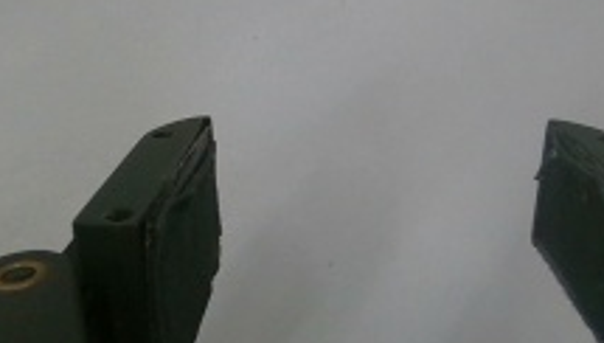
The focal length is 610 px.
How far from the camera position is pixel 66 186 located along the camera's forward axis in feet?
0.492

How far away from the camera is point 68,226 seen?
14.7 cm

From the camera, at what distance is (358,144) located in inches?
6.26

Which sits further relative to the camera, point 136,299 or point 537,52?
point 537,52

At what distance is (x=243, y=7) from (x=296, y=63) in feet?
0.071

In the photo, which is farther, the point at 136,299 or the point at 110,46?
the point at 110,46

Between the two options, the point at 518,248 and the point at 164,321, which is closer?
the point at 164,321

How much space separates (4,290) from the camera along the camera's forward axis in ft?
0.238

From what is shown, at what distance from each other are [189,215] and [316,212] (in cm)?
6.6

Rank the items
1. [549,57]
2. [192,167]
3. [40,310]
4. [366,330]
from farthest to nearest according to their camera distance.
[549,57], [366,330], [192,167], [40,310]

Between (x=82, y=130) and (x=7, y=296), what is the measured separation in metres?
0.088

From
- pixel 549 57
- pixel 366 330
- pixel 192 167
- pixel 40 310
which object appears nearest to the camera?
pixel 40 310

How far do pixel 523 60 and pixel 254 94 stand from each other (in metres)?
0.077

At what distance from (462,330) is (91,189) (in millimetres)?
97

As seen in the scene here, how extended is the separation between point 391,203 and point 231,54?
57 millimetres

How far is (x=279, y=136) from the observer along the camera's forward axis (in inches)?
6.21

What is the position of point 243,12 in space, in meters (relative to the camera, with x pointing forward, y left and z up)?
(0.166, 0.016, 0.043)

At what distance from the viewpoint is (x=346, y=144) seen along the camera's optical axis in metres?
0.159

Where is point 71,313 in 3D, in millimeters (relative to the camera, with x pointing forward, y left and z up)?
(69, 25, -16)

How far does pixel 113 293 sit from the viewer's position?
7.7 centimetres

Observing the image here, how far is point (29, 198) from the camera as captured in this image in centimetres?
14.9

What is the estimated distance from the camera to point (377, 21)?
0.169 metres

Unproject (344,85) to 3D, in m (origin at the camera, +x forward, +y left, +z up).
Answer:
(0.163, -0.012, 0.023)
